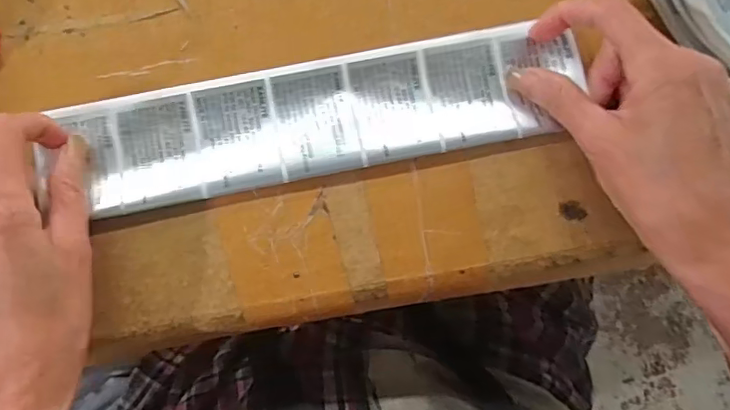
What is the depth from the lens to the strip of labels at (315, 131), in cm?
29.6
